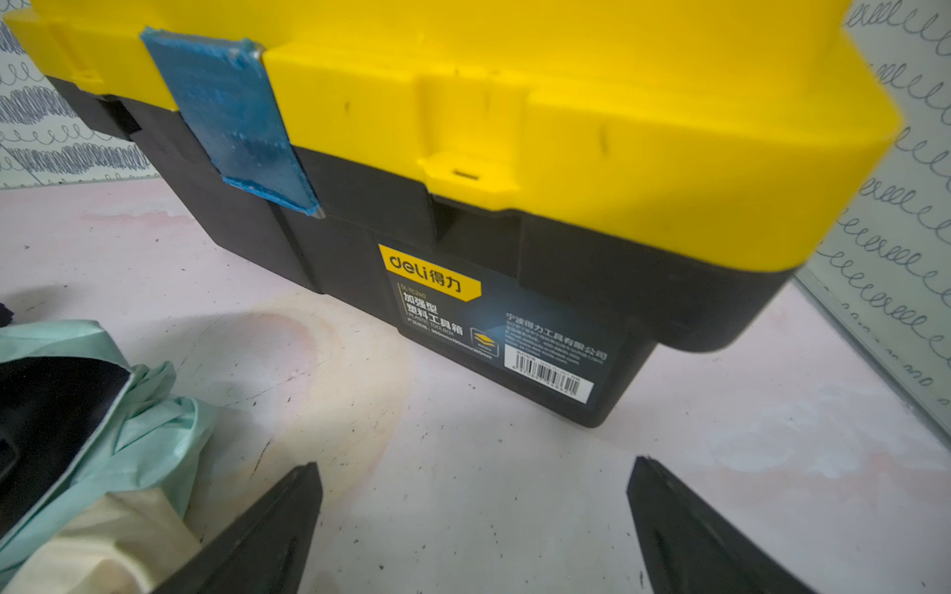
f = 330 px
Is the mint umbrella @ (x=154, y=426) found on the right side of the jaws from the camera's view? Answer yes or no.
No
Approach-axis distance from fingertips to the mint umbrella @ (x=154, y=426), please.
Estimated 4.1 cm.
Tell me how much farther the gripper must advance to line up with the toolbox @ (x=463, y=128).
The toolbox @ (x=463, y=128) is 2.7 cm ahead.
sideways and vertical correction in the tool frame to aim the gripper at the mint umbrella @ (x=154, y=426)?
Move 13.9 cm to the left and 2.6 cm down.
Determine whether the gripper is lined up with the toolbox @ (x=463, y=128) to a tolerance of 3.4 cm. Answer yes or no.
No
